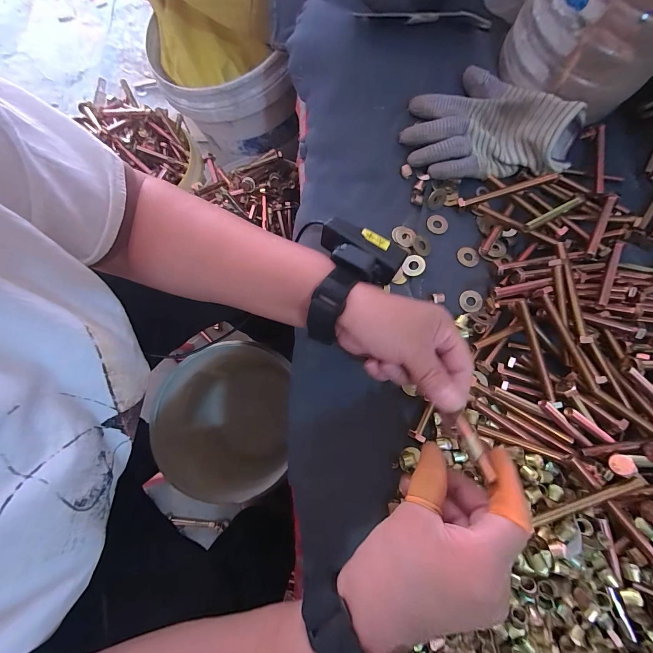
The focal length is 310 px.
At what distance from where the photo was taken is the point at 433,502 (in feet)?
0.64

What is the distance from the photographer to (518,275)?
1.071ft

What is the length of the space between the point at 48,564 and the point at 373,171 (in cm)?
44.8

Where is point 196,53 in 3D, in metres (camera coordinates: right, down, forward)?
(-0.248, -0.521, 0.589)

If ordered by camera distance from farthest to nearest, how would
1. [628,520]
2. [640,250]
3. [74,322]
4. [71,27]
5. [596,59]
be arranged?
[71,27], [640,250], [596,59], [628,520], [74,322]

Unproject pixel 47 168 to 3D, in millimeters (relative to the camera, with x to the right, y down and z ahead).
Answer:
(-183, -104, 202)

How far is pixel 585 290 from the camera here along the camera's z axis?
33.0 cm

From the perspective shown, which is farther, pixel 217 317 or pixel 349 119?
pixel 217 317

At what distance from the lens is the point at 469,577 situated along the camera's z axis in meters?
0.16

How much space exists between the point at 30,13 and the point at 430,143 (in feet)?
4.87

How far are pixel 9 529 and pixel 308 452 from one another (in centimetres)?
19.8

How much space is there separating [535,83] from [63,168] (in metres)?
0.47

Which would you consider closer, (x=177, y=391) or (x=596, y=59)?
(x=596, y=59)

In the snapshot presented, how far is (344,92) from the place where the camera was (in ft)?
1.24

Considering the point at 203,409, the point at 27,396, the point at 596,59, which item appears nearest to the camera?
the point at 27,396

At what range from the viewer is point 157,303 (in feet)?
1.43

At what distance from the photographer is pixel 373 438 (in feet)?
0.96

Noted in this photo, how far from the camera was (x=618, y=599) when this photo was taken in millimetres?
255

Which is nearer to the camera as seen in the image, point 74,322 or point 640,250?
point 74,322

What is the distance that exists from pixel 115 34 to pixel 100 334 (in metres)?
1.37

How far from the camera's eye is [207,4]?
1.603 feet

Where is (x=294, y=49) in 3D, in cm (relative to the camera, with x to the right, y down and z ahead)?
(-4.0, -34.5, 38.5)

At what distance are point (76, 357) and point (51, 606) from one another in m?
0.16
